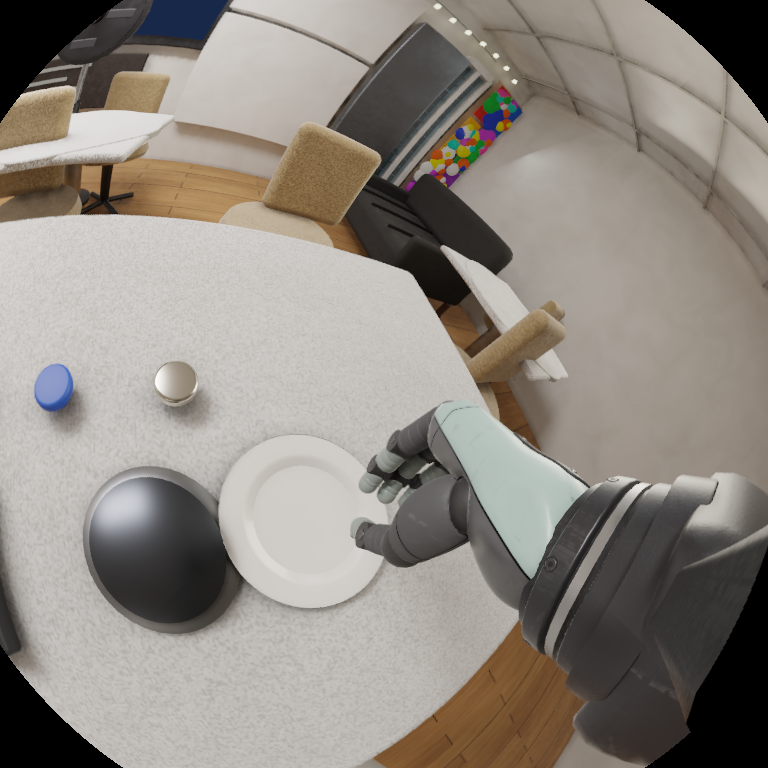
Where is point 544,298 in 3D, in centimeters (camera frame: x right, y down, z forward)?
(161.6, -86.1, 241.0)

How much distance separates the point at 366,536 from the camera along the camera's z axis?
0.136 m

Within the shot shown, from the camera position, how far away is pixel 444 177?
114.92 inches

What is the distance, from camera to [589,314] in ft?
6.810

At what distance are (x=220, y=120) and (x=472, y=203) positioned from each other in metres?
3.004

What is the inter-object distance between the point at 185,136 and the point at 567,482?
3.372 meters

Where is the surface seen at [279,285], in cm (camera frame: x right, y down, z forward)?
(-16.7, -15.7, 40.6)

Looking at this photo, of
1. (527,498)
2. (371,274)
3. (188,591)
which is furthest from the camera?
(371,274)

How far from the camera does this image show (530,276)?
2497mm

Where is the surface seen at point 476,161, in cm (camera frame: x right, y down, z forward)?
(122.8, -295.5, 275.1)

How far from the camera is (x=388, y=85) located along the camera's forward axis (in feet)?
5.249

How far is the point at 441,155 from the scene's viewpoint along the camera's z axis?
2583 mm

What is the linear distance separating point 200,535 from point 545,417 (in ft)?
9.525

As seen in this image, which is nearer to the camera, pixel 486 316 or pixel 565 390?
pixel 486 316

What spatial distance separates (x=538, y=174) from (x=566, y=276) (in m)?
1.316

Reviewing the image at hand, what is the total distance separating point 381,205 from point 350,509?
8.228ft

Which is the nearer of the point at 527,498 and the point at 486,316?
the point at 527,498

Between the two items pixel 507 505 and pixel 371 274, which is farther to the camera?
pixel 371 274

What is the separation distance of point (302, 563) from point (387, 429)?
21.1 cm

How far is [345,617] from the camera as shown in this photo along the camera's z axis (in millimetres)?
209

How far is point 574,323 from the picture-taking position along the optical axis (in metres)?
2.200

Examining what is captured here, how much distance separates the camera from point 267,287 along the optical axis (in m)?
0.389

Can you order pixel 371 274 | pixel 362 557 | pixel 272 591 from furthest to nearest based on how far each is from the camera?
pixel 371 274 > pixel 362 557 > pixel 272 591
